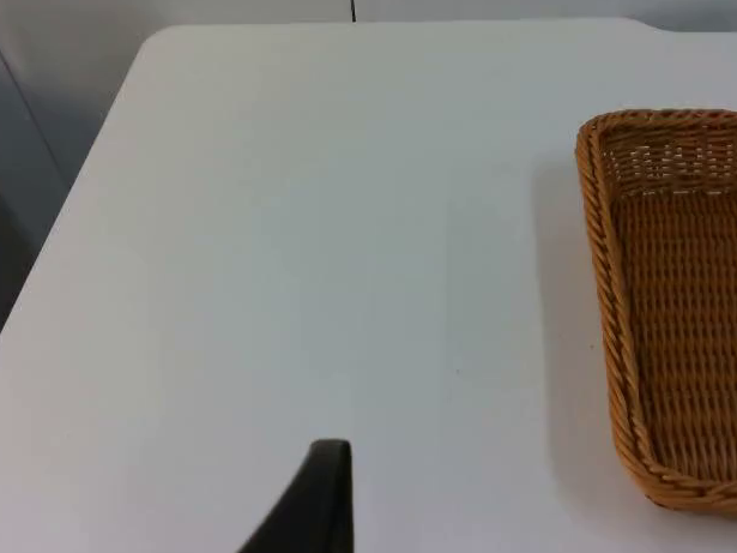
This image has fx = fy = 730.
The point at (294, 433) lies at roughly 17 inches from the camera.
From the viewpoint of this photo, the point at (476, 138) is 24 inches away.
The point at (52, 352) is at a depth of 19 inches.
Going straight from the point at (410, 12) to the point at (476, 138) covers 8 inches.
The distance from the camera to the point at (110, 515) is 16 inches.
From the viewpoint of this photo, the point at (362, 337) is 19 inches away.
